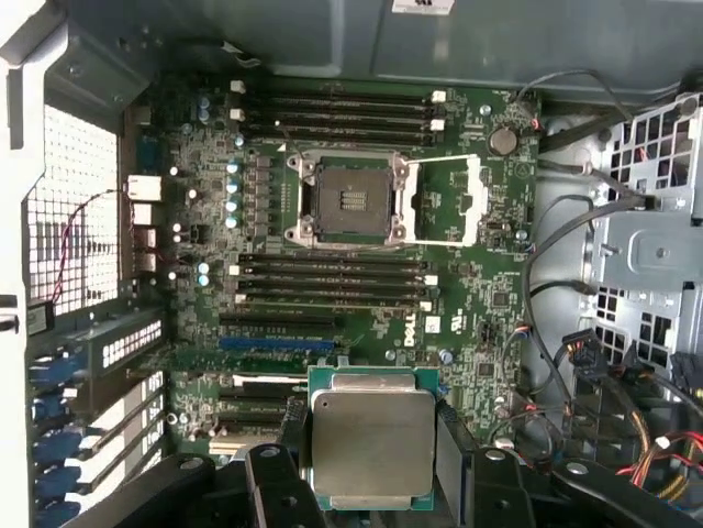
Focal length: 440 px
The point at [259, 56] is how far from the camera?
Roughly 307 mm.
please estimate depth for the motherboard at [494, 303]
That's 349 mm.
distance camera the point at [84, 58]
Close to 219 mm.
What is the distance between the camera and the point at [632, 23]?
It's about 232 mm away.
